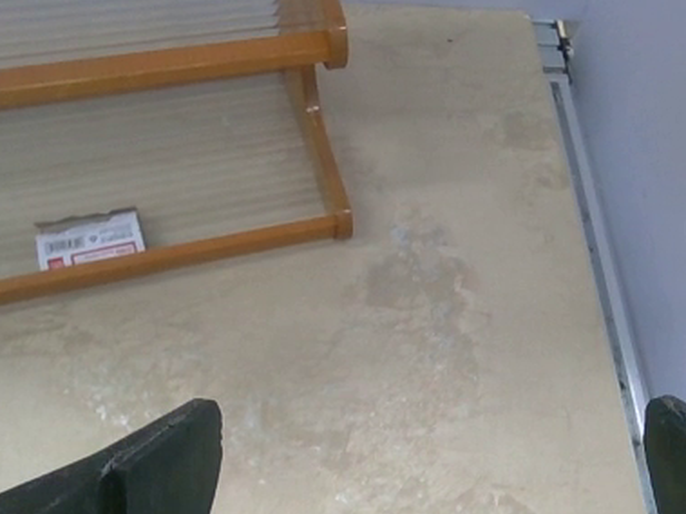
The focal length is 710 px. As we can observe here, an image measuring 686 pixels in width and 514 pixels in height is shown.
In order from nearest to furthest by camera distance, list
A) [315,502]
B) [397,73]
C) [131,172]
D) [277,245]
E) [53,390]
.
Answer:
[315,502]
[53,390]
[277,245]
[131,172]
[397,73]

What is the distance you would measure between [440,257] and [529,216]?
8.9cm

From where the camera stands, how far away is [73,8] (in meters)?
0.656

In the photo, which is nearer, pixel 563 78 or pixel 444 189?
pixel 444 189

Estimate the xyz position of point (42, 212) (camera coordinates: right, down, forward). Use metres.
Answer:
(-0.218, -0.031, 0.559)

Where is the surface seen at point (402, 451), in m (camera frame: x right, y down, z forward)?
(0.041, 0.134, 0.479)

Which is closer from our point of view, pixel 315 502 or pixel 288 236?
pixel 315 502

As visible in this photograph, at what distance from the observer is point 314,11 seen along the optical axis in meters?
0.468

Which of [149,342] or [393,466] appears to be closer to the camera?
[393,466]

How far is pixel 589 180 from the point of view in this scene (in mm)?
629

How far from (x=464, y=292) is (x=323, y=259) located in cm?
11.1

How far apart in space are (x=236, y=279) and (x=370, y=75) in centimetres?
23.2

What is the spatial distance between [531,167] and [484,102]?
7.8 centimetres

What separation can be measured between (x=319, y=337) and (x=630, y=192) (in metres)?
0.296

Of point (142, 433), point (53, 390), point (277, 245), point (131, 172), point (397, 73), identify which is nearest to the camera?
point (142, 433)

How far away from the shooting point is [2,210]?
558 millimetres

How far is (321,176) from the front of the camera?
564 mm

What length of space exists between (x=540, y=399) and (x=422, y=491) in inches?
4.44

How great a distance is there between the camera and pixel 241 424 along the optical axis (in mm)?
485

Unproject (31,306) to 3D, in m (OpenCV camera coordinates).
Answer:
(-0.214, 0.036, 0.522)

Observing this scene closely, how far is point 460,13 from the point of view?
27.51 inches

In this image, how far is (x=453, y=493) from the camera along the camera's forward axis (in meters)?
0.465

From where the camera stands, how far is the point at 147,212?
1.849ft
